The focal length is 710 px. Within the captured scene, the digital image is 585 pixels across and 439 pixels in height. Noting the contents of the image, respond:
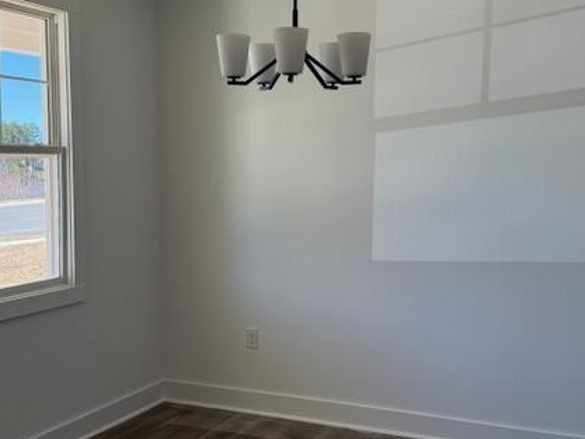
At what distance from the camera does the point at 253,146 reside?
4.15 metres

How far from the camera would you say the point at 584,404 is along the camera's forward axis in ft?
11.5

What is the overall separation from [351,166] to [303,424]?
148cm

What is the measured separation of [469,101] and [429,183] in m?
0.46

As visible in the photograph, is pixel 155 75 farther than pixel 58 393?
Yes

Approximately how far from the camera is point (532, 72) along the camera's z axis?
3.48m

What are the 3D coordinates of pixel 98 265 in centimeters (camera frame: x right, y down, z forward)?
(-108, 26, 394)

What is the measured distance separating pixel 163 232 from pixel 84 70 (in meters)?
1.15

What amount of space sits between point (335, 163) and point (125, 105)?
127 centimetres

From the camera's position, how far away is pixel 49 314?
3610 millimetres

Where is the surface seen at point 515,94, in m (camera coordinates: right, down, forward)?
(1.11, -0.62, 3.52)

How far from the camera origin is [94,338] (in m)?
3.92

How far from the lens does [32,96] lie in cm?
354

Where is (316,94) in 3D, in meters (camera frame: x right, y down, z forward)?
(0.13, -0.70, 3.96)

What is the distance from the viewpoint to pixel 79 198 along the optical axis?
375cm

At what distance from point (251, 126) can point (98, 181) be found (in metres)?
0.93

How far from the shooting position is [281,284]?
415 cm

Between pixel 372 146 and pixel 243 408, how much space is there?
1.75m

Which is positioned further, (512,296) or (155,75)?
(155,75)

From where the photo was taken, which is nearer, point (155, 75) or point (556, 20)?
point (556, 20)

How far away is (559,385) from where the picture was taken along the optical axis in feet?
11.6
